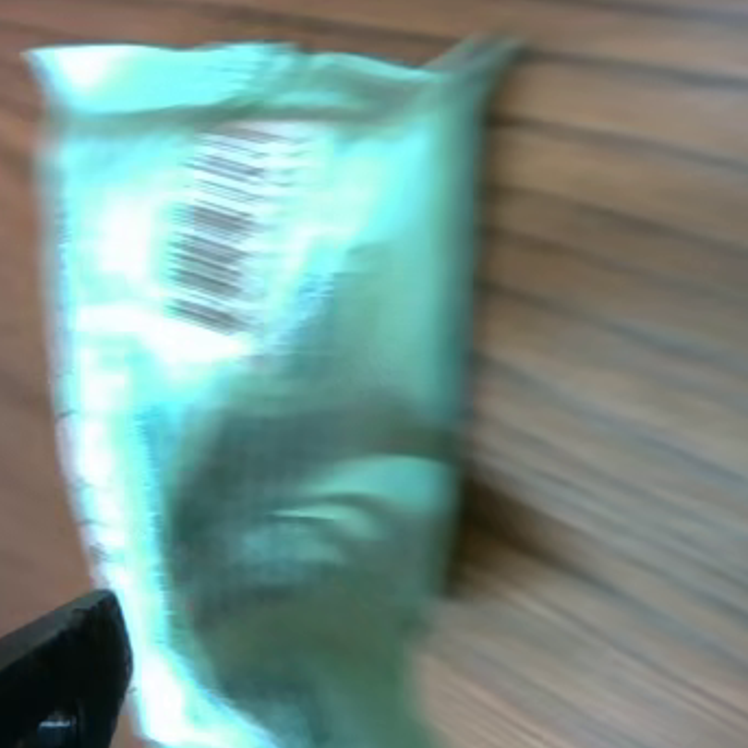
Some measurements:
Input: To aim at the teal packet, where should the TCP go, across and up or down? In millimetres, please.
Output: The move is 25 mm to the left and 58 mm up.
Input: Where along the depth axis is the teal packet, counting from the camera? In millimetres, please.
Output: Roughly 87 mm from the viewpoint.
